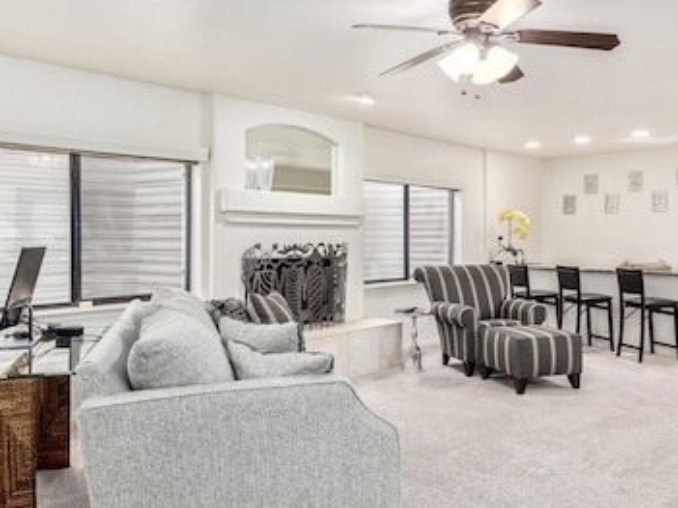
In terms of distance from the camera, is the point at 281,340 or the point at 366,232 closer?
the point at 281,340

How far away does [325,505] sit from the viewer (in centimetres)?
212

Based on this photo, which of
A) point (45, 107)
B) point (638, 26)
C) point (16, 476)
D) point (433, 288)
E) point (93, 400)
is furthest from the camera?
point (433, 288)

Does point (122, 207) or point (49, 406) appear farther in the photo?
point (122, 207)

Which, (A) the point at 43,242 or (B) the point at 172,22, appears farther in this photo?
(A) the point at 43,242

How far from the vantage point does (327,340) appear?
16.5 feet

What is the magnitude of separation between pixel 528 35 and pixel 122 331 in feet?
7.13

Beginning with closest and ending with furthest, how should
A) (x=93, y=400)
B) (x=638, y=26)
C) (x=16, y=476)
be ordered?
(x=93, y=400)
(x=16, y=476)
(x=638, y=26)

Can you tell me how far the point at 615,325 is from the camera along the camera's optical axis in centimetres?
648

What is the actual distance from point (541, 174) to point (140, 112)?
586 centimetres

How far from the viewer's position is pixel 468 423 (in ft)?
12.9

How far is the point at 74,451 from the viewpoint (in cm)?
367

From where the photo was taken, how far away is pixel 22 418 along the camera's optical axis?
245cm

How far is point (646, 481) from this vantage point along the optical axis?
2.97 m

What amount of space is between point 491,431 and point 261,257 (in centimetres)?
229

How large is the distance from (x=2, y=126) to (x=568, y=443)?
3963mm

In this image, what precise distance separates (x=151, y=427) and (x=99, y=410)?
168 mm

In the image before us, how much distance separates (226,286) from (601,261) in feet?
17.2

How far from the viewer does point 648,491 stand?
286 cm

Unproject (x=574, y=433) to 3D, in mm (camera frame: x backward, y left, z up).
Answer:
(-3695, -1456, -1101)

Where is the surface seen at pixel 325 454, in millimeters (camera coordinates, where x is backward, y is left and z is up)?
(-2099, 40, -677)

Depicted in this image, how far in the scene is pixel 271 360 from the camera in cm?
230

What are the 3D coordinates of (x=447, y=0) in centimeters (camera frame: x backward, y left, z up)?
(-275, -51, 118)
